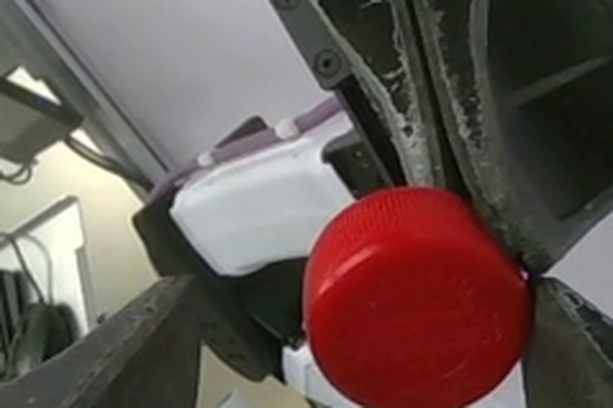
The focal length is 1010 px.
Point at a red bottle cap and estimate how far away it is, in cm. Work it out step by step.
Pixel: (416, 298)
Edges: (335, 216), (484, 396)
Span in pixels = √((484 − 335)² + (396 − 216)²) = 234 px
True span ≈ 3.3 cm
Distance = focal length × true span ÷ span in pixels = 1010 × 3.3 ÷ 234 = 14.2 cm
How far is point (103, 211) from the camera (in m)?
0.817
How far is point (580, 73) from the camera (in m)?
0.200
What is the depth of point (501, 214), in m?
0.140
